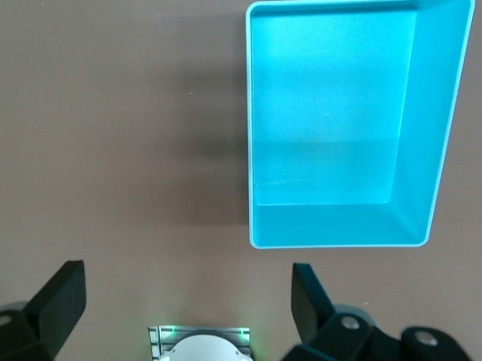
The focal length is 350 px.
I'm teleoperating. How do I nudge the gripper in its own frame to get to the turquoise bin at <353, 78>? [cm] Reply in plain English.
In the gripper's own frame, the offset from the fingertips to the turquoise bin at <353, 78> is 21.1 cm right, 11.3 cm up and 35.0 cm forward.
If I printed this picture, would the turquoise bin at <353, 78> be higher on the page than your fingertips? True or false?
True.
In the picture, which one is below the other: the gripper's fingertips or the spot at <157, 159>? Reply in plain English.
The gripper's fingertips appear below the spot at <157, 159> in the picture.
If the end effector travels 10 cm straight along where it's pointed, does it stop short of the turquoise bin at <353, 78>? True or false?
True
